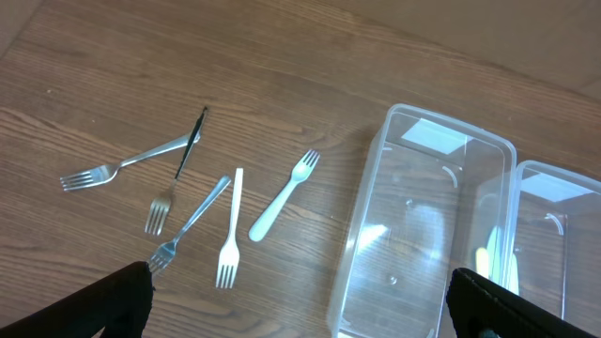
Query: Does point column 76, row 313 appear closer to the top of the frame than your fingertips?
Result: No.
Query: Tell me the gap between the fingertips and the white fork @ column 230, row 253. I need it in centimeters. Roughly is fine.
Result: Roughly 35 cm.
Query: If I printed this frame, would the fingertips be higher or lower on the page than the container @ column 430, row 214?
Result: Lower.
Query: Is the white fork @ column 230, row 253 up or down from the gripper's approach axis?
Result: Down.
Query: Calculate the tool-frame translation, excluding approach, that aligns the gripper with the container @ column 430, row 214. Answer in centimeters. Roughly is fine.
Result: Right by 20 cm; down by 20 cm.
